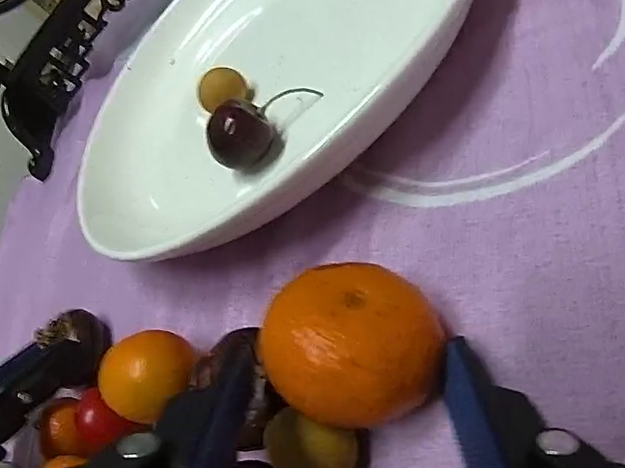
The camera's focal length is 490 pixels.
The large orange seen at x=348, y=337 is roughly 4.4 centimetres across.
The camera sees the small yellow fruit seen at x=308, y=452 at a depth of 11.6 centimetres.
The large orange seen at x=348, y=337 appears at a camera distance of 10.7 centimetres.
